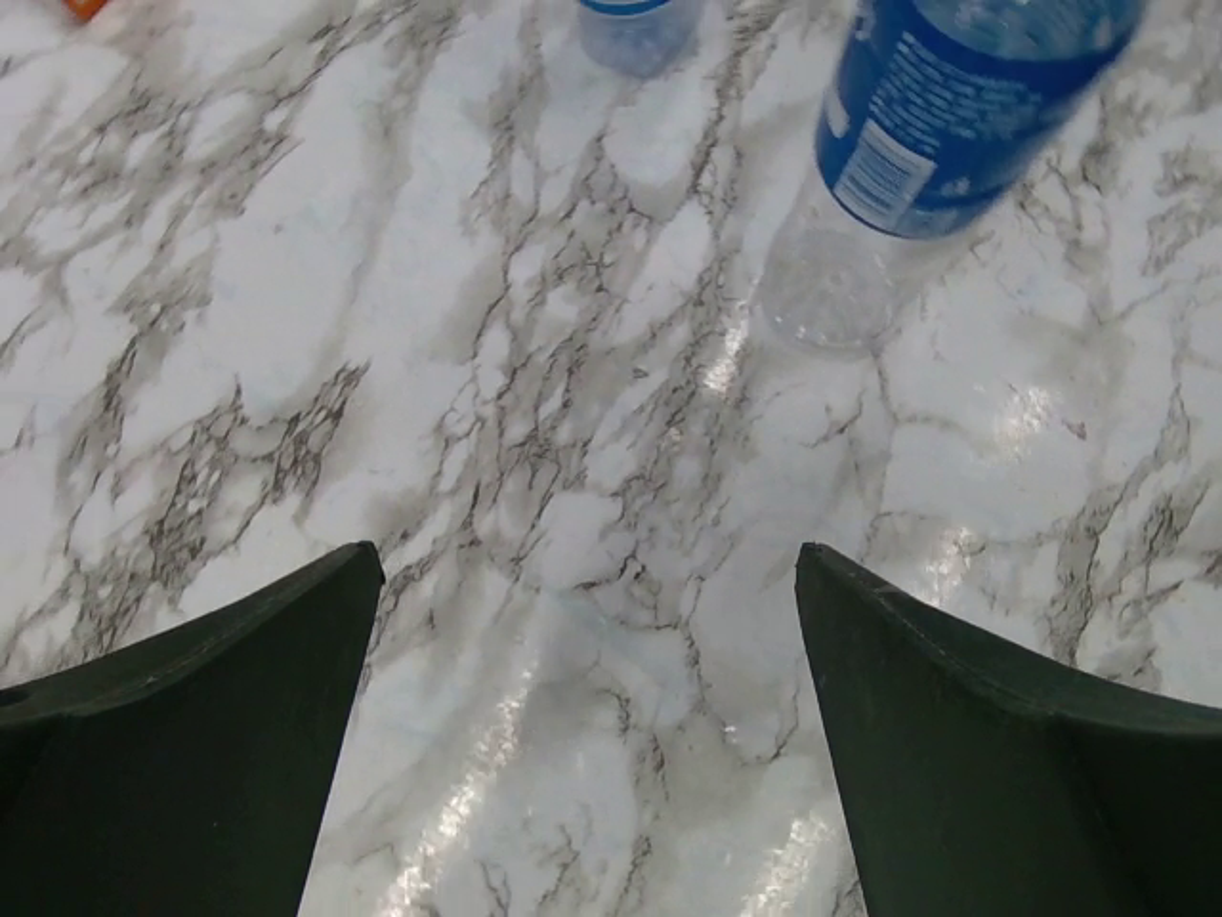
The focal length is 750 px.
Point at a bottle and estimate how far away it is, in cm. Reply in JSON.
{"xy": [948, 94], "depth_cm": 17.2}
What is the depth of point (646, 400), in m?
0.316
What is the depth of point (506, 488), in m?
0.309
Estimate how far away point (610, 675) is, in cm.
29.0
